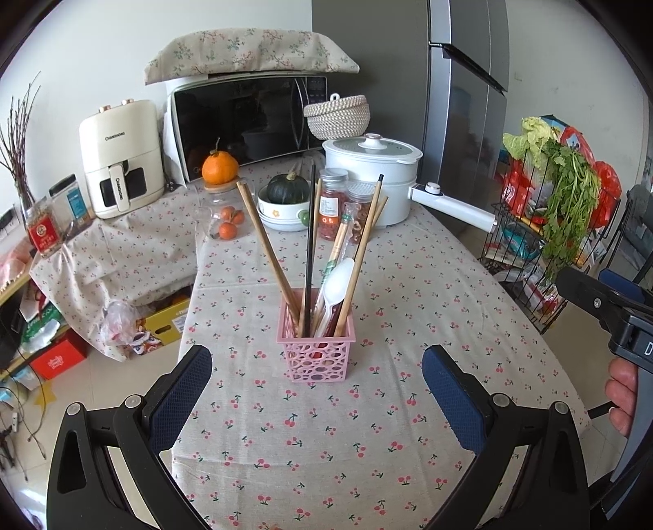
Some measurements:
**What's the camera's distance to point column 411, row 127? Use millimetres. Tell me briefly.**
Roughly 651 mm.

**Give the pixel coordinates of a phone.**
I'd need a view that shows the phone, and this one doesn't.

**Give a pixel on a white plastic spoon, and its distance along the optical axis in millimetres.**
column 336, row 281, 254 mm

